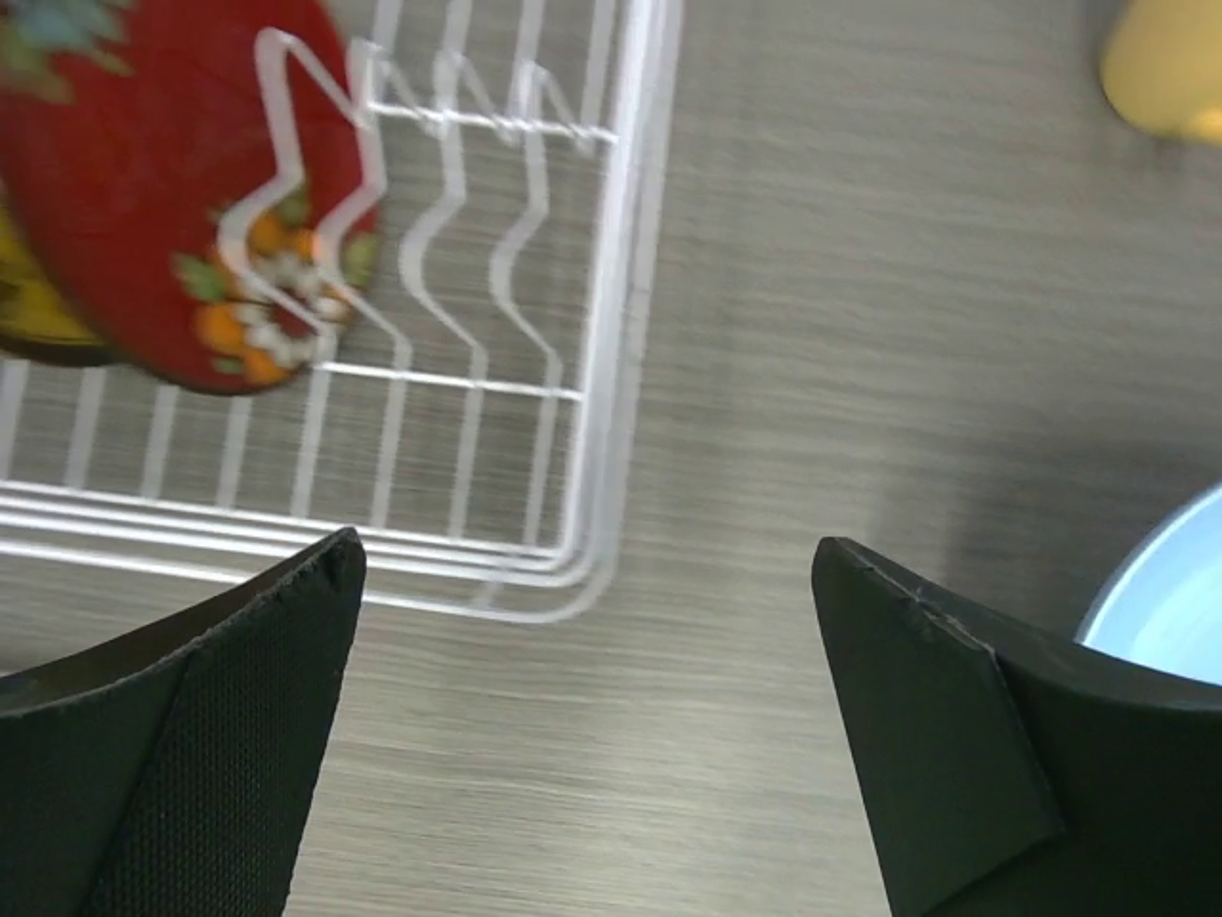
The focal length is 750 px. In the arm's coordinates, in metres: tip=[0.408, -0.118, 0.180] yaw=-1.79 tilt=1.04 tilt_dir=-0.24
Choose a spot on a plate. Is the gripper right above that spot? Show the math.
Plate: pixel (134, 123)
Where the gripper would land: (588, 570)
Error right in the picture ≈ -0.129 m
Error up in the picture ≈ 0.123 m
Picture right, in the arm's axes = (cos(yaw), sin(yaw)) = (cos(-1.79), sin(-1.79)) = (-0.217, -0.976)
Picture up, in the arm's axes = (-sin(yaw), cos(yaw)) = (0.976, -0.217)
Move = error right × picture right + error up × picture up = -0.129 × (-0.217, -0.976) + 0.123 × (0.976, -0.217) = (0.148, 0.099) m
New position = tip + move = (0.408, -0.118) + (0.148, 0.099) = (0.556, -0.019) m
Length of the move = √(0.148² + 0.099²) = 0.178 m
Lined up (within 0.02 m)? 0.178 ≥ 0.02, so no
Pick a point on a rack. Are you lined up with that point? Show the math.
Rack: pixel (464, 425)
Where the gripper would land: (588, 570)
Error right in the picture ≈ -0.051 m
Error up in the picture ≈ 0.060 m
Picture right, in the arm's axes = (cos(yaw), sin(yaw)) = (cos(-1.79), sin(-1.79)) = (-0.217, -0.976)
Picture up, in the arm's axes = (-sin(yaw), cos(yaw)) = (0.976, -0.217)
Move = error right × picture right + error up × picture up = -0.051 × (-0.217, -0.976) + 0.060 × (0.976, -0.217) = (0.070, 0.037) m
New position = tip + move = (0.408, -0.118) + (0.070, 0.037) = (0.478, -0.081) m
Length of the move = √(0.070² + 0.037²) = 0.079 m
Lined up (within 0.02 m)? 0.079 ≥ 0.02, so no
